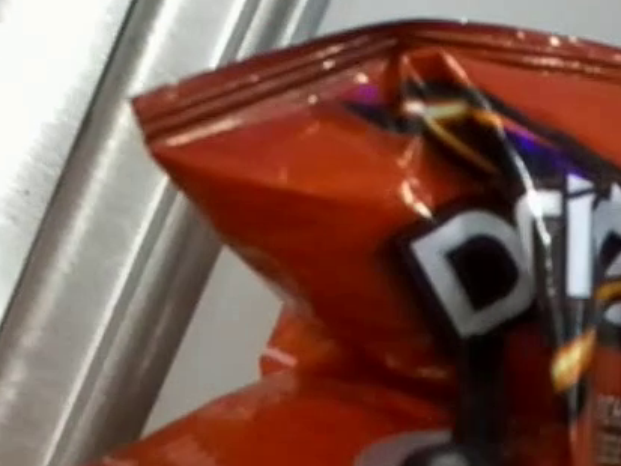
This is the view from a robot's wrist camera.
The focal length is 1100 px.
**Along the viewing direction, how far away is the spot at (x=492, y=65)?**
6.4 inches

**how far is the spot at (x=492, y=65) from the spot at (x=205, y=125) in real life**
1.7 inches

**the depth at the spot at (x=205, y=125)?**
6.2 inches

